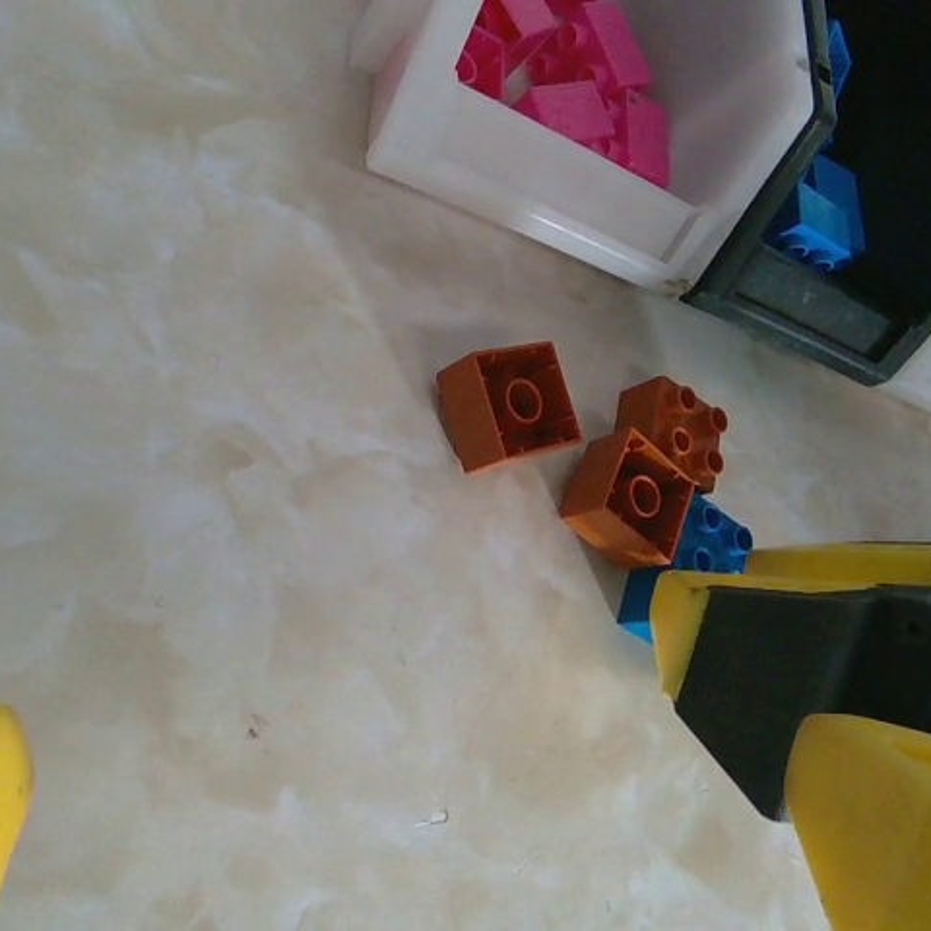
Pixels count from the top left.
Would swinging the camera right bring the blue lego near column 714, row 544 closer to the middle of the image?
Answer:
yes
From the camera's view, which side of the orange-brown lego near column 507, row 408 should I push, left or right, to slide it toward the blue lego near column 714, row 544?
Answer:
left
